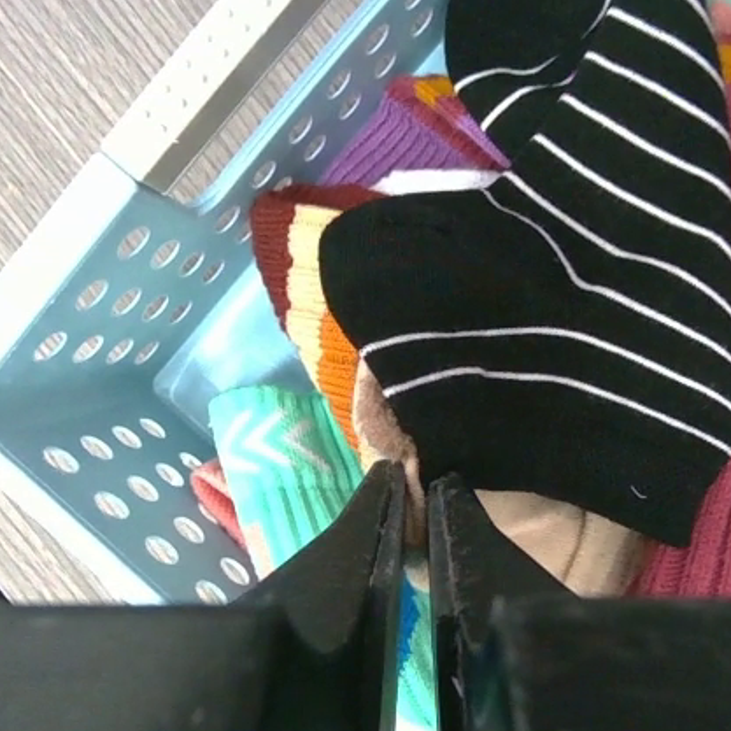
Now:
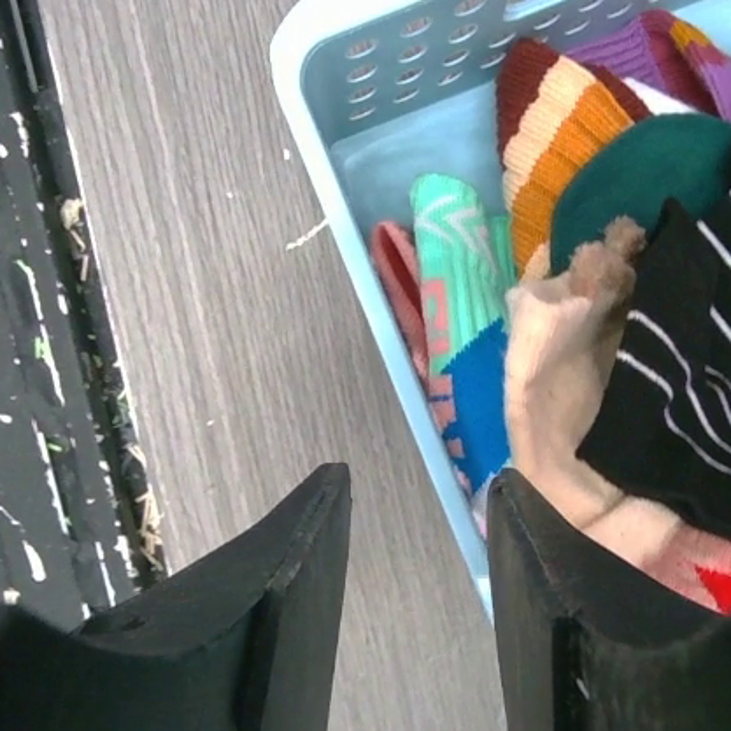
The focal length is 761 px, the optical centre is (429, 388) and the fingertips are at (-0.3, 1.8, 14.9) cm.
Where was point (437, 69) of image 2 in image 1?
[183, 282]
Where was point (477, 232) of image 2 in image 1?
[287, 438]
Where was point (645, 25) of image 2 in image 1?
[396, 97]
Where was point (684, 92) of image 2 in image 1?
[472, 143]
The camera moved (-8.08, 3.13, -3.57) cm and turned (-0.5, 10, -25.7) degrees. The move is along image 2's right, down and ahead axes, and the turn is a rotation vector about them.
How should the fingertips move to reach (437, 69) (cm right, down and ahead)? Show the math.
Match in image 1: (183, 282)
Lens distortion: small
Corrected for the turn = (183, 282) rotated by (0.5, -10, 25.7) degrees = (109, 134)
Disparity in x = 109 - 437 = -328 px
Pixels from centre = 109 - 429 = -320 px
Depth = (focal length * move right - pixels from centre * move ahead) / disparity = (761 * (-8.08) - (-320) * (-3.57)) / (-328) = (-6148.88 - 1142.4) / (-328) = -7291.28 / (-328) = 22.2 cm
Right of the camera = (x - centre x) * depth / focal length = (437 - 429) * 22.2 / 761 = 0.2 cm
Down from the camera = (y - centre y) * depth / focal length = (69 - 388) * 22.2 / 761 = -9.3 cm
From the fingertips = (right, down, depth) - fingertips = (0.2, -9.3, 22.2) - (-0.3, 1.8, 14.9) = (0.5, -11.1, 7.3) cm
Would closing now pinch that exact spot? no
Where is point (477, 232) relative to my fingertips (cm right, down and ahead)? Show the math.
Match in image 1: (287, 438)
Lens distortion: small
Corrected for the turn = (287, 438) rotated by (0.5, -10, 25.7) degrees = (141, 334)
Disparity in x = 141 - 477 = -336 px
Pixels from centre = 141 - 429 = -288 px
Depth = (focal length * move right - pixels from centre * move ahead) / disparity = (761 * (-8.08) - (-288) * (-3.57)) / (-336) = (-6148.88 - 1028.16) / (-336) = -7177.04 / (-336) = 21.4 cm
Right of the camera = (x - centre x) * depth / focal length = (477 - 429) * 21.4 / 761 = 1.3 cm
Down from the camera = (y - centre y) * depth / focal length = (232 - 388) * 21.4 / 761 = -4.4 cm
From the fingertips = (right, down, depth) - fingertips = (1.3, -4.4, 21.4) - (-0.3, 1.8, 14.9) = (1.6, -6.2, 6.5) cm
Would closing now pinch that exact spot? no
